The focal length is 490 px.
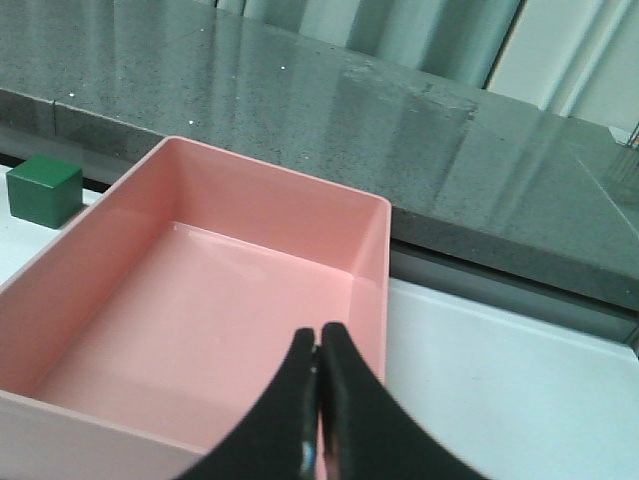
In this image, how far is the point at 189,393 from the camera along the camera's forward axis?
37.8 cm

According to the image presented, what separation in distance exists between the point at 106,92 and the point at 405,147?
15.01 inches

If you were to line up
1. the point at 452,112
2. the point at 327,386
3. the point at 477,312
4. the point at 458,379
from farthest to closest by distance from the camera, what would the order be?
the point at 452,112, the point at 477,312, the point at 458,379, the point at 327,386

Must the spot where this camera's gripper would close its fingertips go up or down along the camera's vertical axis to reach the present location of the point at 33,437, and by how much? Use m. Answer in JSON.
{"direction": "down", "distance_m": 0.075}

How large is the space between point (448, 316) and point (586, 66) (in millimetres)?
760

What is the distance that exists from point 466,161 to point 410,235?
21.3 centimetres

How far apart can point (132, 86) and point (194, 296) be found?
0.293 meters

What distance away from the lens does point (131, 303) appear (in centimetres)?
43.7

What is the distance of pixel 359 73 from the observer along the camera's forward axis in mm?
935

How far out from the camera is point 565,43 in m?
1.015

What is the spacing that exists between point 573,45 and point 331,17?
499 millimetres

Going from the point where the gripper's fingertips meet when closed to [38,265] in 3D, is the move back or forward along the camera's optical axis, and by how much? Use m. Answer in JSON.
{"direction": "forward", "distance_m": 0.203}

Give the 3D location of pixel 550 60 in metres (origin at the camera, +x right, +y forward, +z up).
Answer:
(0.490, 1.038, 0.351)

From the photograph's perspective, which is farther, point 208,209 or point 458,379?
point 208,209

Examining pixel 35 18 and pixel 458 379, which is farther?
pixel 35 18

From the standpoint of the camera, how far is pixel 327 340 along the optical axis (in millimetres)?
104

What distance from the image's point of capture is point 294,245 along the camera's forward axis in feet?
1.800

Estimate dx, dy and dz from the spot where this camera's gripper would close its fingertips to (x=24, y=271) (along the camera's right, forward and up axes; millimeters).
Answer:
(-184, 192, 5)

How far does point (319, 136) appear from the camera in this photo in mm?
628

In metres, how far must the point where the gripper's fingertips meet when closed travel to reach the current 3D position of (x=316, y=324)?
0.363

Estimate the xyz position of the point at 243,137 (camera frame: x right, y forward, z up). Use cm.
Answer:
(-8.4, 56.4, 10.4)

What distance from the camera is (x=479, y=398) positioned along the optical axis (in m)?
0.458

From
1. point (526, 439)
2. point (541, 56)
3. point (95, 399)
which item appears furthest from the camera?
point (541, 56)

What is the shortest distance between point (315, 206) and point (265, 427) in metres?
0.449

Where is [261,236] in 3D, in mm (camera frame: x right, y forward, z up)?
(-62, 548, -9)

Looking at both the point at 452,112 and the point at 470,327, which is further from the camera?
the point at 452,112

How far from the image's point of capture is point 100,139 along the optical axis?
1.737 ft
